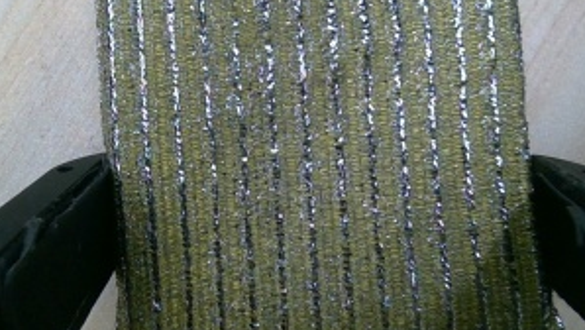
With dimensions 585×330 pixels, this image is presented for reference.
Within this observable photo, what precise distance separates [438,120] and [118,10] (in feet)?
0.218

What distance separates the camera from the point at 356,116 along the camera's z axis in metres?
0.082

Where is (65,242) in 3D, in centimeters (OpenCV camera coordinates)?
(-3.7, 1.3, 6.9)

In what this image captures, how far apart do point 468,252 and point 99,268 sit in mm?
69

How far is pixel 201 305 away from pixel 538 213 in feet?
0.217

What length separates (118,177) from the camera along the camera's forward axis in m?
0.082

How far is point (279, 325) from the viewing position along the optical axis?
0.081m

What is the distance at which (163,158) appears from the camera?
82 mm

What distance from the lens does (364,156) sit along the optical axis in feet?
0.269

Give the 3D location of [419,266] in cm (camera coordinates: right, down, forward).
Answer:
(2.4, 1.9, 8.2)

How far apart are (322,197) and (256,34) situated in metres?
0.034

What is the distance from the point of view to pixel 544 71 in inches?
3.91

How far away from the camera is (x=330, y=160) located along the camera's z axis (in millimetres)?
82

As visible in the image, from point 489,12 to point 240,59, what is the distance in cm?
5.0

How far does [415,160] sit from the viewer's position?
0.082m

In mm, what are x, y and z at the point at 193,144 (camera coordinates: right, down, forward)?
(-19, -4, 82)

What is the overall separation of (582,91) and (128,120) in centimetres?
10.1

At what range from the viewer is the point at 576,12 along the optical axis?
99mm
